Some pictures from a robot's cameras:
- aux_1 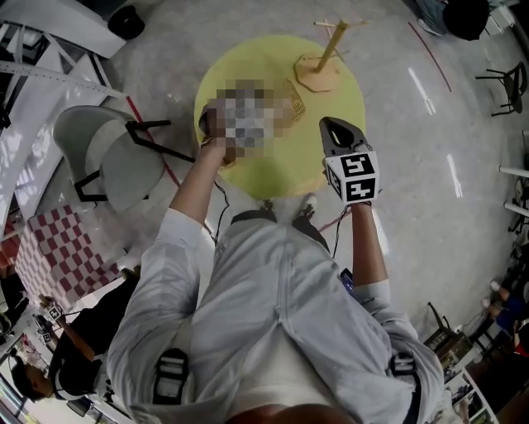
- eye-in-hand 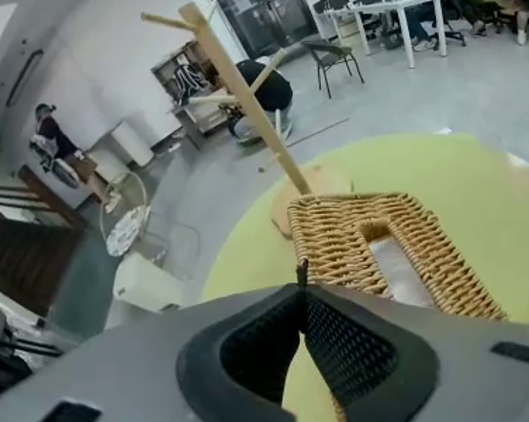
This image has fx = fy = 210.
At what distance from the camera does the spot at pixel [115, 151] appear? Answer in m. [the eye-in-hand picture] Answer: ~3.19 m
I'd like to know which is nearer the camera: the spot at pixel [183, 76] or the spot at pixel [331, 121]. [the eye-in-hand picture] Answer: the spot at pixel [331, 121]
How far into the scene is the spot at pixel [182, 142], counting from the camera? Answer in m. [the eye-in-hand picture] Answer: ~2.74 m
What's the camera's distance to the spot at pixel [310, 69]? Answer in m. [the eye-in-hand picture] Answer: ~2.97 m
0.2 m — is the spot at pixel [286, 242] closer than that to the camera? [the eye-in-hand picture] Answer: no
